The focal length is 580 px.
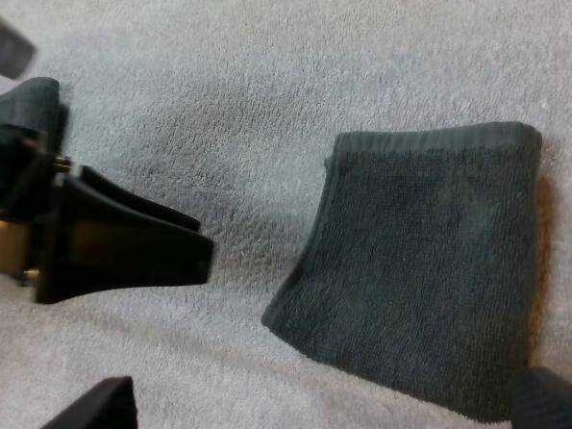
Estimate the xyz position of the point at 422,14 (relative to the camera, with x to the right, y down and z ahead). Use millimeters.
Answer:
(91, -134, 396)

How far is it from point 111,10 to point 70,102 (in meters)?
0.094

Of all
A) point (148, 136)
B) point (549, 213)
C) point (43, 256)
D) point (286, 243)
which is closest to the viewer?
point (43, 256)

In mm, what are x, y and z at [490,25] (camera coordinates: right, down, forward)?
(128, -118, 370)

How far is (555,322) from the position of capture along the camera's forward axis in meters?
0.307

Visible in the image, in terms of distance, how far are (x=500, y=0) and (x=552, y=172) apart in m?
0.120

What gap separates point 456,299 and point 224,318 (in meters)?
0.161

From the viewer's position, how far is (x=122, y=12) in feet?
1.785

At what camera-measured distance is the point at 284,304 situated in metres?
0.374

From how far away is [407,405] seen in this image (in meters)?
0.332

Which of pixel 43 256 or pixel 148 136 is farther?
pixel 148 136

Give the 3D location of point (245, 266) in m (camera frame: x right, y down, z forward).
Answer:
(-0.028, 0.037, 0.408)

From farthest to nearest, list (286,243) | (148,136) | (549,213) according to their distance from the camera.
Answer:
(148,136) > (286,243) > (549,213)

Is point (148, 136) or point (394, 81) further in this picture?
point (148, 136)

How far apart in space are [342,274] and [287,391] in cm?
8.1

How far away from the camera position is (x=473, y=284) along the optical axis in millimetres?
323

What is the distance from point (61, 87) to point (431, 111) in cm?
36.0

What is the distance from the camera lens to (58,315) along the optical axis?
48.0 cm

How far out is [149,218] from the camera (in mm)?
276

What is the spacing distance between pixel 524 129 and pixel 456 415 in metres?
0.163

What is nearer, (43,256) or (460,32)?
(43,256)

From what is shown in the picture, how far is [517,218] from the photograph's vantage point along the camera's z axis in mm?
319

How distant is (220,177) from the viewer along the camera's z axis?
44.0 centimetres
